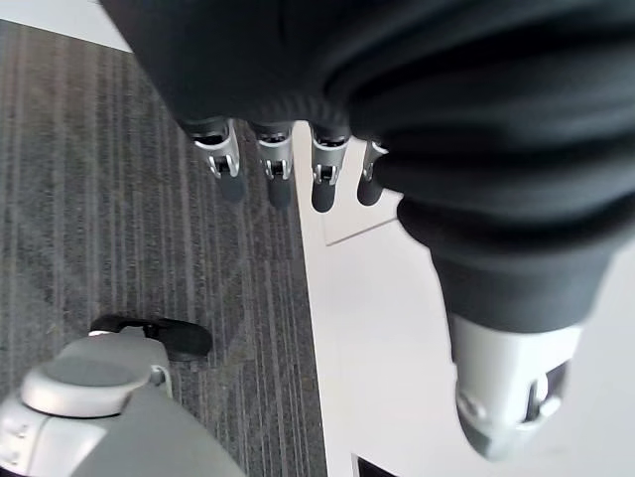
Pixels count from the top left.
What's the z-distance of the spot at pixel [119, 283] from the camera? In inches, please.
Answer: 21.7 in.
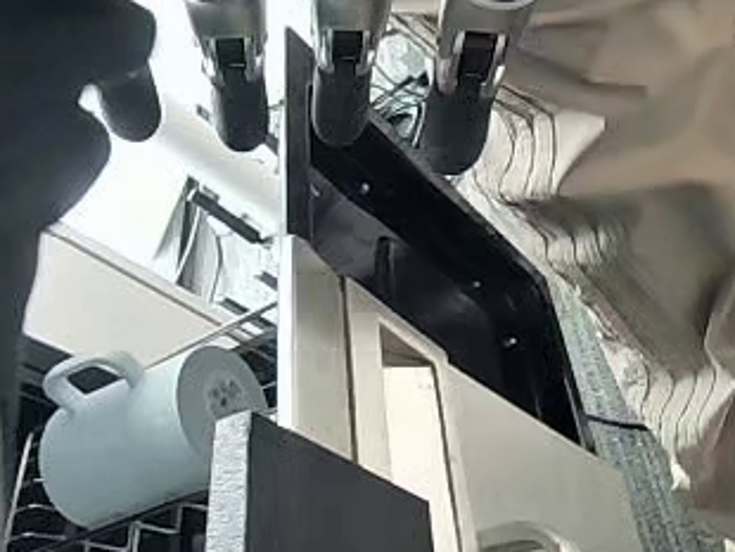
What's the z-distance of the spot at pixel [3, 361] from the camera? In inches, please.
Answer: 2.4 in.
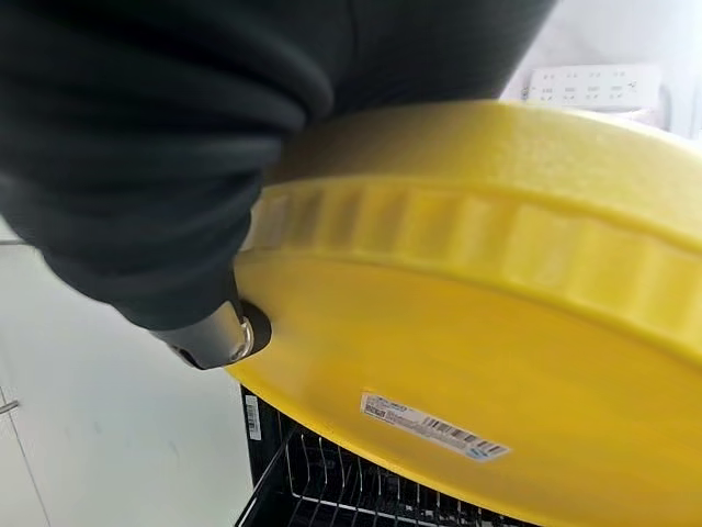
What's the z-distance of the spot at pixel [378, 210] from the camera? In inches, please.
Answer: 2.6 in.
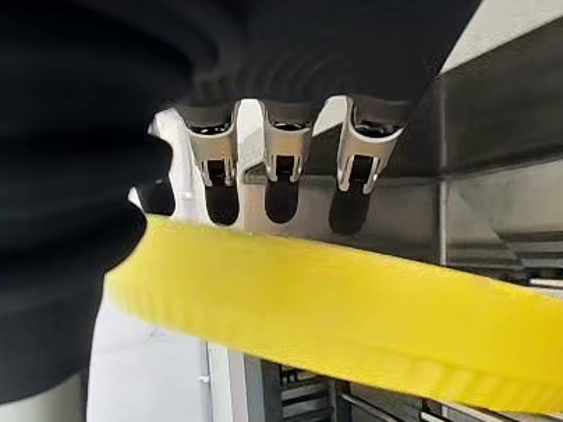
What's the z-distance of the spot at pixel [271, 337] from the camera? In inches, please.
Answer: 4.6 in.
